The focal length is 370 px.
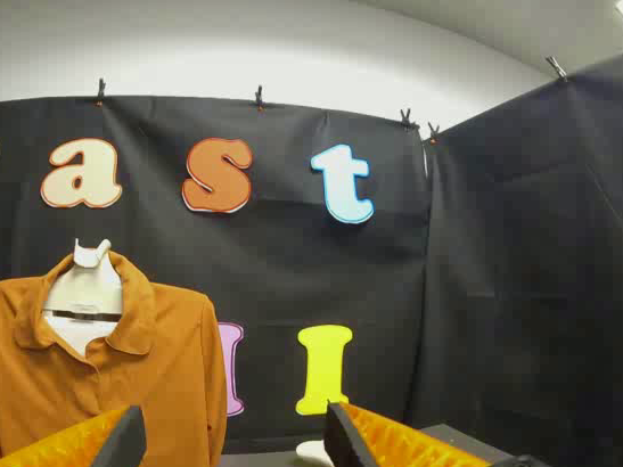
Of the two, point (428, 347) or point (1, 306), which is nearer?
point (1, 306)

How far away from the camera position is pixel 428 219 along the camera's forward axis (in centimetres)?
119.8

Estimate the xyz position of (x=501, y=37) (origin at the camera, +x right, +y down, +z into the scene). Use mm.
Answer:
(1429, -1572, 2014)

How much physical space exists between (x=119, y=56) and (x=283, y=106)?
71.9 centimetres

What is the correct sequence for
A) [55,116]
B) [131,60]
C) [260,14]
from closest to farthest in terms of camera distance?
[55,116] < [131,60] < [260,14]

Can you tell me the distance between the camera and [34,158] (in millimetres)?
831

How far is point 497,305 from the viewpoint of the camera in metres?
0.974

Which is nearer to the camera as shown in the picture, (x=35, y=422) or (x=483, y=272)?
(x=35, y=422)

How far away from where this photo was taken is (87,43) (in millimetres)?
1144

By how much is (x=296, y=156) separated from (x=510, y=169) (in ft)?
2.184

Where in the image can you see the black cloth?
[583,260]

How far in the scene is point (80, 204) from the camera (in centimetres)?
85.0

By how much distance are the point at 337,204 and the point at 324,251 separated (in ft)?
0.533

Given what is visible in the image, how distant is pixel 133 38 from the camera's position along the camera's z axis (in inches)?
48.06

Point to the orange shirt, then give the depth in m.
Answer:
(93, 374), 0.447 m

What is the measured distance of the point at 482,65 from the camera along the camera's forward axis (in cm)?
197.1

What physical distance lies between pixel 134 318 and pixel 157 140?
0.699 metres

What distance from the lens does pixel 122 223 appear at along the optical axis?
0.878 meters

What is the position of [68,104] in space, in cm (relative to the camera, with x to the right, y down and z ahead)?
(-72.8, -48.4, 91.7)
